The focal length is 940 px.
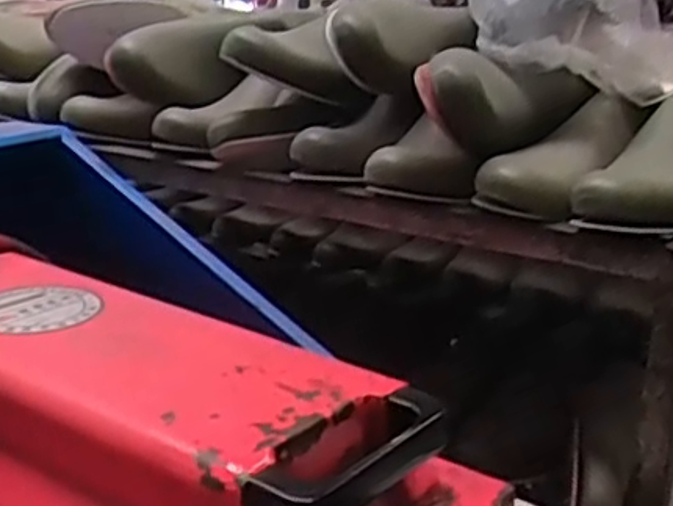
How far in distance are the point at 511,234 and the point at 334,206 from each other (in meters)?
0.172

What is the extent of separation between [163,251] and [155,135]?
0.120 meters

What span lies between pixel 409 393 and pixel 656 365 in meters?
0.215

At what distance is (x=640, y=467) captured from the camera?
0.726 metres

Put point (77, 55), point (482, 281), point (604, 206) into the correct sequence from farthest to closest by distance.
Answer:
point (482, 281)
point (77, 55)
point (604, 206)

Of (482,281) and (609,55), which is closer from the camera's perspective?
(609,55)

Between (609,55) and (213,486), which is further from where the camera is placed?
(609,55)

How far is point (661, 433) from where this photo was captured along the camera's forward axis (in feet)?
2.286

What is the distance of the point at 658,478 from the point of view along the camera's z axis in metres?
0.713

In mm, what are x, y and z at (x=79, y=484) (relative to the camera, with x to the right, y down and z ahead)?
(-154, 139, 564)

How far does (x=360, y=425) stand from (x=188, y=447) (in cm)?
11.3

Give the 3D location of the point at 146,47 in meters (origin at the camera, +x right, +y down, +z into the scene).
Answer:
(-0.187, -0.202, 0.929)

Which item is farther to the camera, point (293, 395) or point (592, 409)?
point (592, 409)

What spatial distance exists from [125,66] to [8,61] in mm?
218

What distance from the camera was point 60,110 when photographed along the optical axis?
3.268ft

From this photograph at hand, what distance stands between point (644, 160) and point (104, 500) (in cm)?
46.3

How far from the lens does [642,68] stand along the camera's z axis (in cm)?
75.7

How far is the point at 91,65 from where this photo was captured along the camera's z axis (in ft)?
3.324

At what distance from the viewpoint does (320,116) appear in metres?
0.875

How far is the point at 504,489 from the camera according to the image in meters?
0.649

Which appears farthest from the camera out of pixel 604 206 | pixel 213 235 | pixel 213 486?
pixel 213 235

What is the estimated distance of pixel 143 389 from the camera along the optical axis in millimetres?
589

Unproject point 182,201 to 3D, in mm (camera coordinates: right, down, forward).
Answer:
(-229, -77, 1400)
